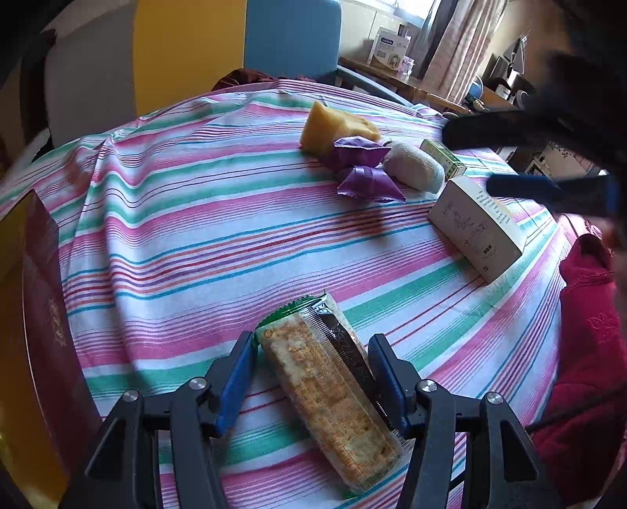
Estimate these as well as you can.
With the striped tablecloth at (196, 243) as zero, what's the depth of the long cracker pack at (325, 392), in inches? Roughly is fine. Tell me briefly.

Roughly -2 in.

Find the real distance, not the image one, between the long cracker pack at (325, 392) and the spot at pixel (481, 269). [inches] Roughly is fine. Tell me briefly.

Best guess: 8 in.

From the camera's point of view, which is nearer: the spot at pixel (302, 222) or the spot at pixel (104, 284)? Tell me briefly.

Looks like the spot at pixel (104, 284).

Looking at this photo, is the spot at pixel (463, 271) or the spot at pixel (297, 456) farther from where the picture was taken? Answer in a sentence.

The spot at pixel (463, 271) is more distant.

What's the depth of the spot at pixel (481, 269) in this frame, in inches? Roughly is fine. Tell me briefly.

Somewhere near 8 in.

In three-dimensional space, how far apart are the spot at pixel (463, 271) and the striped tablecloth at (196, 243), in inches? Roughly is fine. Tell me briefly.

Roughly 9 in in a straight line.

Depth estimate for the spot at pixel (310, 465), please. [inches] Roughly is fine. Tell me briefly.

Around 4 in.

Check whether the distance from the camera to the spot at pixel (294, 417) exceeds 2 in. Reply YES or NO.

YES.

